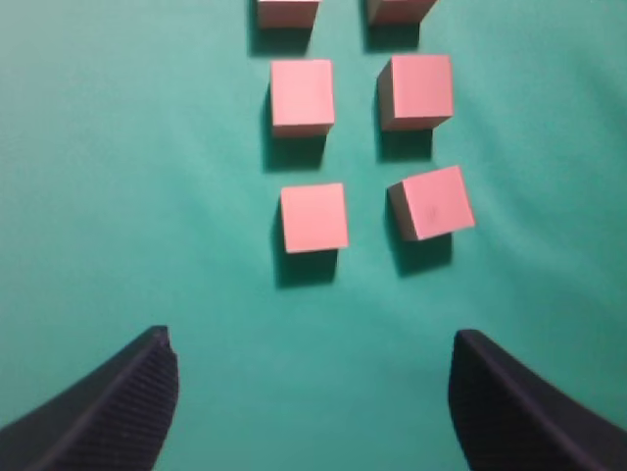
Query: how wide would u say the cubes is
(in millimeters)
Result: Approx. 31 millimetres
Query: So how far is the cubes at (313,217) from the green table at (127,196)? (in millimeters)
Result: Approx. 98 millimetres
